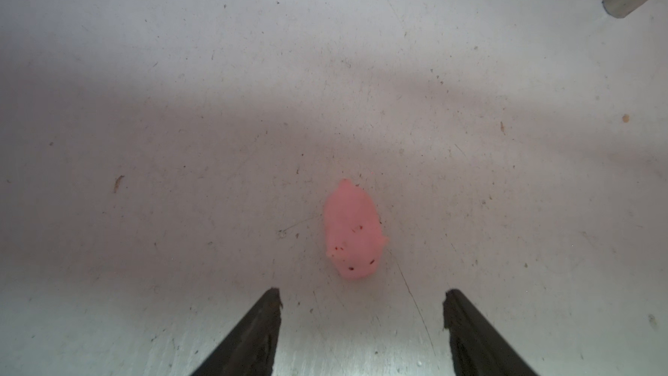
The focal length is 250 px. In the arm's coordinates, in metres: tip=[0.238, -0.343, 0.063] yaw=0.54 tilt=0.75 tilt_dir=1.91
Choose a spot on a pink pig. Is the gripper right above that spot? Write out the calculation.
Pink pig: pixel (356, 240)
Spot straight below the gripper: (344, 280)
Gap right in the image ≈ 0.003 m
Gap up in the image ≈ 0.020 m
Image right, in the arm's axes = (cos(yaw), sin(yaw)) = (cos(0.54), sin(0.54)) = (0.858, 0.514)
Image up, in the arm's axes = (-sin(yaw), cos(yaw)) = (-0.514, 0.858)
Move = gap right × image right + gap up × image up = 0.003 × (0.858, 0.514) + 0.020 × (-0.514, 0.858) = (-0.008, 0.019) m
Goal = tip + move = (0.238, -0.343) + (-0.008, 0.019) = (0.230, -0.324) m
Length of the move = √((-0.008)² + 0.019²) = 0.021 m
Lined up (within 0.02 m)? 0.021 ≥ 0.02, so no
